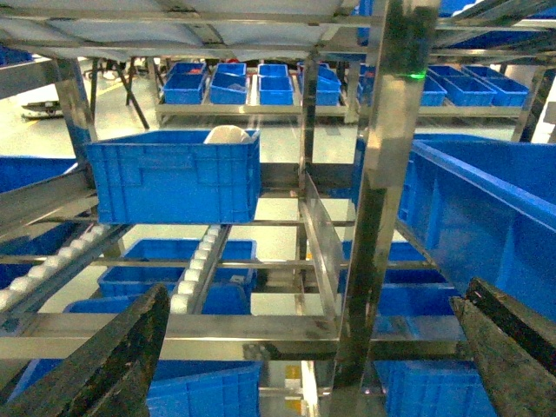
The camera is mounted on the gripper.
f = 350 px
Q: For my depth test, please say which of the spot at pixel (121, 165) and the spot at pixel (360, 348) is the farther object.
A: The spot at pixel (121, 165)
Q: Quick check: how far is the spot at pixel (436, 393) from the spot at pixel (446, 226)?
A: Around 39.8 cm
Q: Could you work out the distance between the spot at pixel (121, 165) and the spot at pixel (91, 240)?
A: Around 15.0 cm
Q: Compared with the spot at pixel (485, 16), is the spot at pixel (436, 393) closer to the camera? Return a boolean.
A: False
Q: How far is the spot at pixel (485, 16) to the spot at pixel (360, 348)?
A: Around 48.6 cm
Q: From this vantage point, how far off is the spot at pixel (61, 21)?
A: Around 48.4 cm
